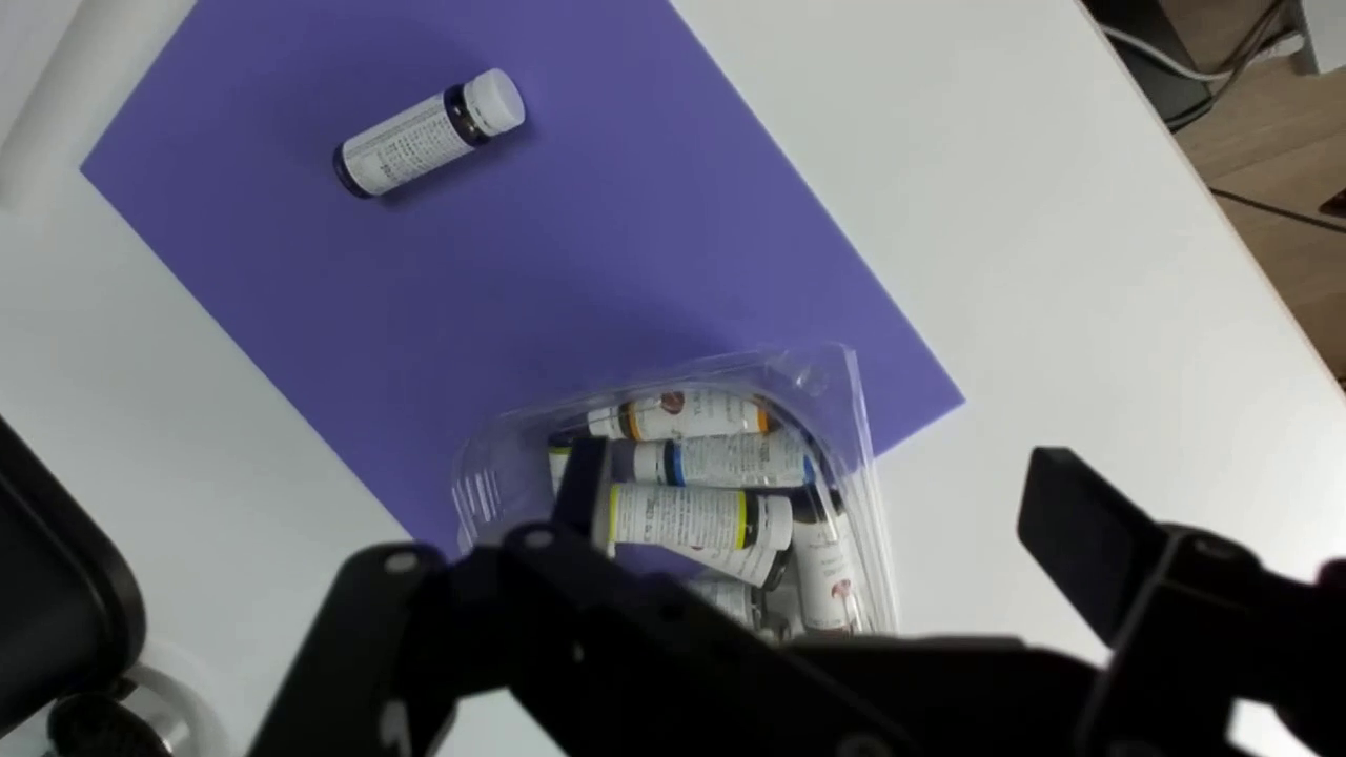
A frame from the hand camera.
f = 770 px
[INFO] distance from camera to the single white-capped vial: 30.0 centimeters
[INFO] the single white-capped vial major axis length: 8.1 centimeters
